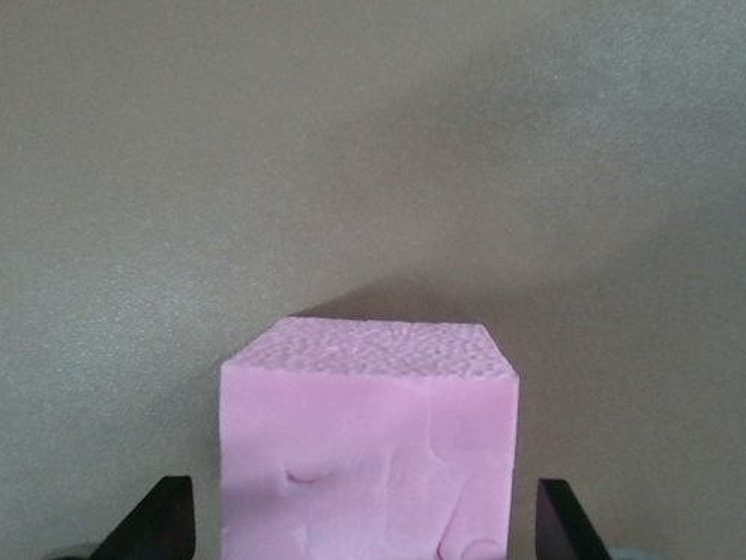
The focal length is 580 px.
Quick one: depth of the pink block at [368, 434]? Roughly is fine.
Answer: Maybe 12 cm.
how much sideways and how much vertical for the gripper to target the pink block
Roughly is fine.
Answer: 0 cm to the right and 4 cm up.
